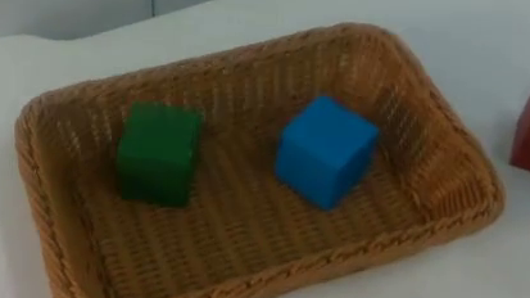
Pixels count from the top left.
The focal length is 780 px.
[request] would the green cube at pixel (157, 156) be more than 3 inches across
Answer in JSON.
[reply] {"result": false}
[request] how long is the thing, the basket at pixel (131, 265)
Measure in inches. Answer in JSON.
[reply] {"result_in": 11.4}
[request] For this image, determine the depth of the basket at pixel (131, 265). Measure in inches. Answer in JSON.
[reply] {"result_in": 20.7}
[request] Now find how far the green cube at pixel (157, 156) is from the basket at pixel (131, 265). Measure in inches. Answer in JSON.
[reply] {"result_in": 3.0}
